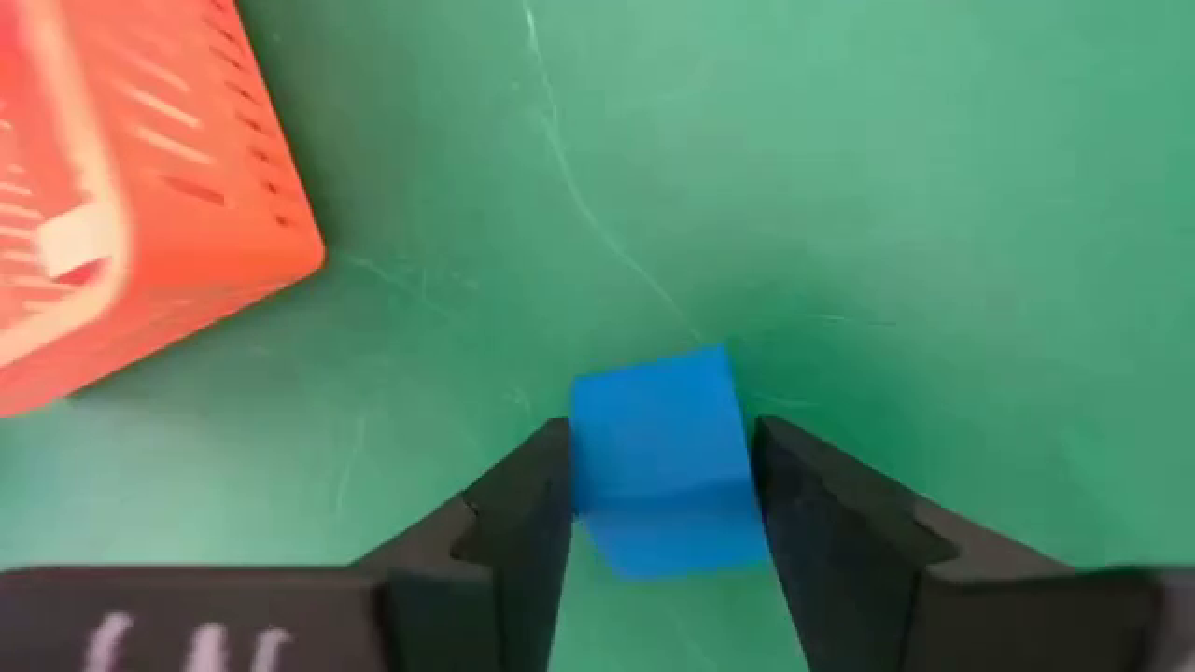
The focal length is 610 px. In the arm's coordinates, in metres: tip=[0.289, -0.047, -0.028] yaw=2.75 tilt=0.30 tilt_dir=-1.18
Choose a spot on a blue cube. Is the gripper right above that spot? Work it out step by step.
Blue cube: pixel (658, 458)
Going straight down, the gripper lands at: (656, 439)
Gap right in the picture ≈ 0.003 m
Gap up in the picture ≈ 0.001 m
Picture right, in the arm's axes = (cos(yaw), sin(yaw)) = (cos(2.75), sin(2.75)) = (-0.924, 0.382)
Picture up, in the arm's axes = (-sin(yaw), cos(yaw)) = (-0.382, -0.924)
Move = gap right * picture right + gap up * picture up = 0.003 * (-0.924, 0.382) + 0.001 * (-0.382, -0.924) = (-0.003, 0.000) m
New position = tip + move = (0.289, -0.047) + (-0.003, 0.000) = (0.286, -0.047) m
Distance to move = sqrt((-0.003)^2 + 0.000^2) = 0.003 m
Lined up (within 0.02 m)? 0.003 < 0.02, so yes
